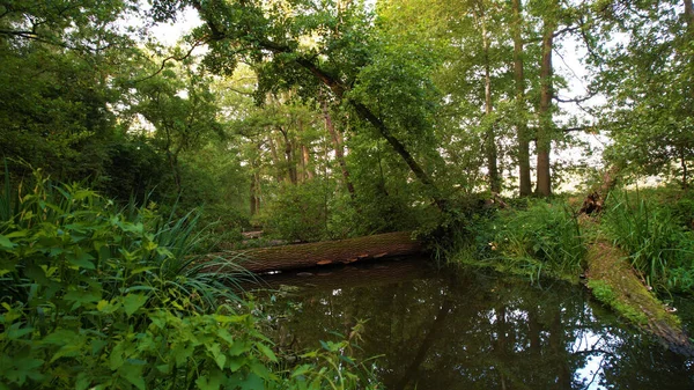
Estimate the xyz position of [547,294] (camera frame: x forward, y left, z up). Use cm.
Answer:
(448, -249, -123)

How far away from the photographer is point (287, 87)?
7820 mm

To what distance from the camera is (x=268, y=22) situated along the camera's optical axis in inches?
255

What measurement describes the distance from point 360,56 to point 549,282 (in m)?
4.77

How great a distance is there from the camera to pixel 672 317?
3102 millimetres

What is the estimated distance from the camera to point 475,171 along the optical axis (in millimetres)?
7574

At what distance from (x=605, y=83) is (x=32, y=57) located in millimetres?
11539

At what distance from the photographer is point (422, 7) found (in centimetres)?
1116

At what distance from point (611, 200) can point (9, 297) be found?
21.7ft

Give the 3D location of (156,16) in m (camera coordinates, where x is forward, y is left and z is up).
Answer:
(6.20, 3.26, 3.05)

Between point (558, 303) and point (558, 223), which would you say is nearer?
point (558, 303)

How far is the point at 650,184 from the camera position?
18.7 feet

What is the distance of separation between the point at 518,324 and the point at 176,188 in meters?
9.39

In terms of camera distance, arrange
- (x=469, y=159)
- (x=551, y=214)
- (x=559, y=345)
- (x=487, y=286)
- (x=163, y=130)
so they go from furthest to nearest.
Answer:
(x=163, y=130)
(x=469, y=159)
(x=551, y=214)
(x=487, y=286)
(x=559, y=345)

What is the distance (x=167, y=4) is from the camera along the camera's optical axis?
242 inches

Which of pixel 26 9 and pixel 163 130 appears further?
pixel 163 130

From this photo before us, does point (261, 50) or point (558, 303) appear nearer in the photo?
point (558, 303)

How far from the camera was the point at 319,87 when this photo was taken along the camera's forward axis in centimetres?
783

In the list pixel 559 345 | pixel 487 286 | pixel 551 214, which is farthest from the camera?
pixel 551 214

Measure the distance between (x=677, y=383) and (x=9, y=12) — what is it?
26.4 feet

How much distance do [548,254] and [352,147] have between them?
4373mm

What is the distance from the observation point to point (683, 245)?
4.30 meters

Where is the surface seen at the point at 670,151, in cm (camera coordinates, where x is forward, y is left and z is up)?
(495, -442, 60)
